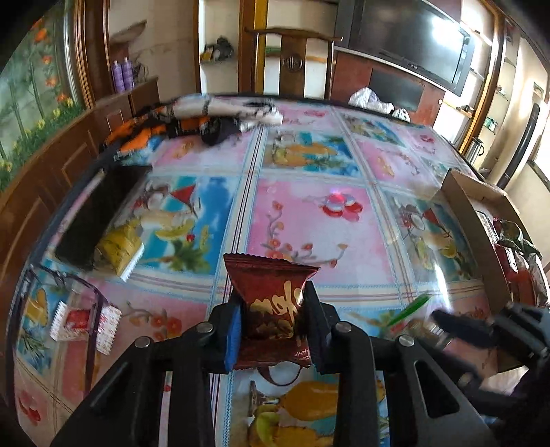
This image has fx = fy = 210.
[request] Which is the far one, the dark red snack packet near (272, 296) or the chair near (292, 65)?
Options: the dark red snack packet | the chair
[reply] the chair
[request] How far from the camera would you say the yellow packet near (120, 248) is?
Options: 14 centimeters | 3 centimeters | 5 centimeters | 8 centimeters
[reply] 14 centimeters
[request] When you look at this picture and think about how far things are from the camera, which would you say is nearer, the spot at pixel (428, 168) or the spot at pixel (240, 374)?
Options: the spot at pixel (240, 374) | the spot at pixel (428, 168)
[reply] the spot at pixel (240, 374)
[request] Compare the depth of the spot at pixel (387, 288) and the spot at pixel (345, 244); which is closer to the camera?
Options: the spot at pixel (345, 244) | the spot at pixel (387, 288)
[reply] the spot at pixel (387, 288)
